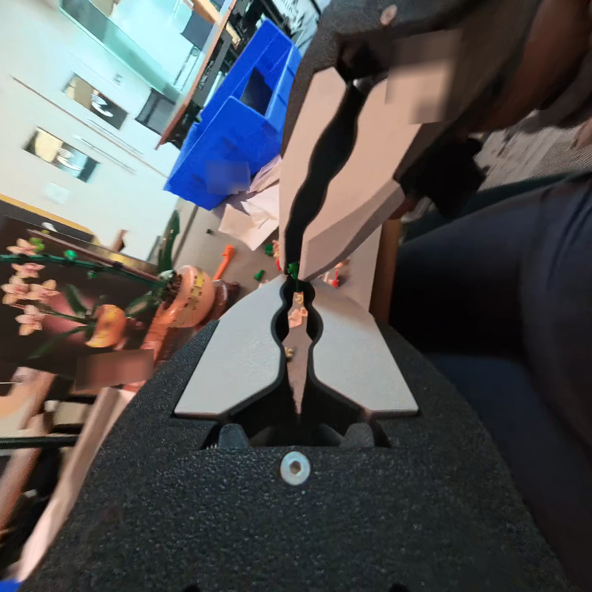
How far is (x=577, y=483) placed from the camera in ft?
0.55

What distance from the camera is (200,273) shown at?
30.7 centimetres

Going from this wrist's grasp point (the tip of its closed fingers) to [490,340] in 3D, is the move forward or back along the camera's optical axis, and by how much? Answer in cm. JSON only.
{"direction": "forward", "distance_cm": 10.1}

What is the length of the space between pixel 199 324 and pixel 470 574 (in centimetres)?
32.9

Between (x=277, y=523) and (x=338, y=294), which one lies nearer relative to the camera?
(x=277, y=523)

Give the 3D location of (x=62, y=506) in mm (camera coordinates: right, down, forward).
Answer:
(-490, 441, 520)

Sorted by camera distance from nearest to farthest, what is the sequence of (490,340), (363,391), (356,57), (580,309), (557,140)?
(363,391)
(356,57)
(580,309)
(490,340)
(557,140)

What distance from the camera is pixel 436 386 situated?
0.228 feet

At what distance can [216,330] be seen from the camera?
0.09 metres

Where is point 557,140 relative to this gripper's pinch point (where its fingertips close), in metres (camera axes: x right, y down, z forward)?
(0.630, -0.365, 0.454)

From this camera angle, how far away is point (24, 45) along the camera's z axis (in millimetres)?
3471

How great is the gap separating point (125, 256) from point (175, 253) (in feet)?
0.97

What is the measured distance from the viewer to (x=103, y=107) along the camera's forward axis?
4.08 meters

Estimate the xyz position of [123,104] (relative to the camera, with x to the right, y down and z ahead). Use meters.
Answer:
(-2.974, -3.288, 4.275)

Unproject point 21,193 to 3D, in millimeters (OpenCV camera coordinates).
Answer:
(-3789, -1412, 3431)

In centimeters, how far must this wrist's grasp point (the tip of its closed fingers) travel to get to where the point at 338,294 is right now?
4.0

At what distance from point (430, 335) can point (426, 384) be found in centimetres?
24.8

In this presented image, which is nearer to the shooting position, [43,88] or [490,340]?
[490,340]

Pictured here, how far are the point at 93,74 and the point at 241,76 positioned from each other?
5.69 meters

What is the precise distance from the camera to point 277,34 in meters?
0.42

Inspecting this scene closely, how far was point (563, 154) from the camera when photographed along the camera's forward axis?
612mm

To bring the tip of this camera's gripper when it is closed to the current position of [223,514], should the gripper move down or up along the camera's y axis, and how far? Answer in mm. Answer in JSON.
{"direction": "down", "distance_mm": 47}

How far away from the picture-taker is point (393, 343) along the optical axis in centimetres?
8.3

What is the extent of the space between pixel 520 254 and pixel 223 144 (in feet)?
1.39

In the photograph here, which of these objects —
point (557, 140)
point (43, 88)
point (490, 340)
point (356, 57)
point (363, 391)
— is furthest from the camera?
point (43, 88)

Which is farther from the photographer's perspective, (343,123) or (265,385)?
(343,123)

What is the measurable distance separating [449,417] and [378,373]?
0.02 meters
